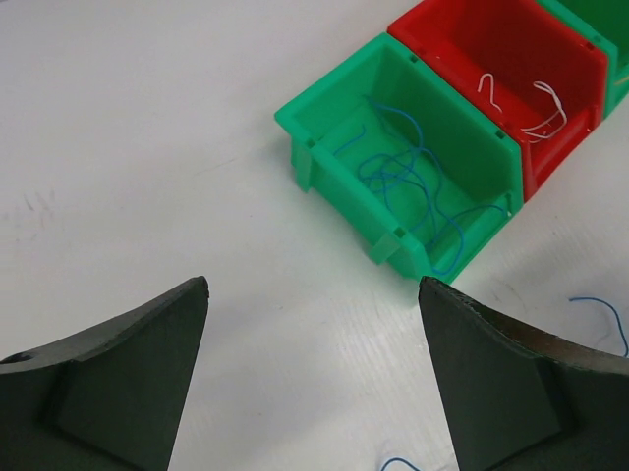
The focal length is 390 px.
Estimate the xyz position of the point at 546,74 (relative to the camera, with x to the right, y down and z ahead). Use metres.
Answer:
(0.206, -0.150, 0.341)

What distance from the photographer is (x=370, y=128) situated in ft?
1.178

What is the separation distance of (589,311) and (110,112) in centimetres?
46.2

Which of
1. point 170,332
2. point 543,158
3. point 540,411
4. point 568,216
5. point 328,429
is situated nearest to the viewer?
point 540,411

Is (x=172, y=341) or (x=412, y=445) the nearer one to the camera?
(x=172, y=341)

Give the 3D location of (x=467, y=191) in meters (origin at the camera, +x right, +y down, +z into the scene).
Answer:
(0.135, -0.045, 0.345)

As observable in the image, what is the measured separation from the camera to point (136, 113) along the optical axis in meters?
0.351

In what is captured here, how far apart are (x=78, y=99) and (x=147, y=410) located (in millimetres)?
356

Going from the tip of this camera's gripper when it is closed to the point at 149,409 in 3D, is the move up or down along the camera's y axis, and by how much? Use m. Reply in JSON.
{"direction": "down", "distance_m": 0.026}

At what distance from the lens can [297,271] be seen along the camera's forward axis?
322mm

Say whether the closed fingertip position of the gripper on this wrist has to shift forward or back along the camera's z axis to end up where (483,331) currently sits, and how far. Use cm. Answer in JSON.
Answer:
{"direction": "back", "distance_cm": 5.7}

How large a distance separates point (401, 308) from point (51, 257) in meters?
0.290

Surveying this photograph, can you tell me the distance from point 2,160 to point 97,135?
8.1 centimetres

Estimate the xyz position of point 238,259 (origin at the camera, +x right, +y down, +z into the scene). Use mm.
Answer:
(-66, 15, 321)

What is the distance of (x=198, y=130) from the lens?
35.1cm

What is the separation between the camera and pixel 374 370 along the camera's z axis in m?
0.305

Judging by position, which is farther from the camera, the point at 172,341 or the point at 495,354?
the point at 172,341

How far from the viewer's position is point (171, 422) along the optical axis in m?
0.112

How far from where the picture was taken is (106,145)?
341mm

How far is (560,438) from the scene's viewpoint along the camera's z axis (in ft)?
0.209

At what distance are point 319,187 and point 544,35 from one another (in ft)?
0.758

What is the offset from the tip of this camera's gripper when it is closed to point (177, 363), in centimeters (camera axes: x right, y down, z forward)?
(-4.1, 2.0, -3.2)

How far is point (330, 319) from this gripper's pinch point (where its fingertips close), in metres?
0.171

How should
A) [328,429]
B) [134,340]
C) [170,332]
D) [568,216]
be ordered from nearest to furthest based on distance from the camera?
[134,340], [170,332], [328,429], [568,216]

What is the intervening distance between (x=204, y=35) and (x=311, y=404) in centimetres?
35.7

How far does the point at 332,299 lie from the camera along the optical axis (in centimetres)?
31.8

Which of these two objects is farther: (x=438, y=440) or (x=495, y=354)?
(x=438, y=440)
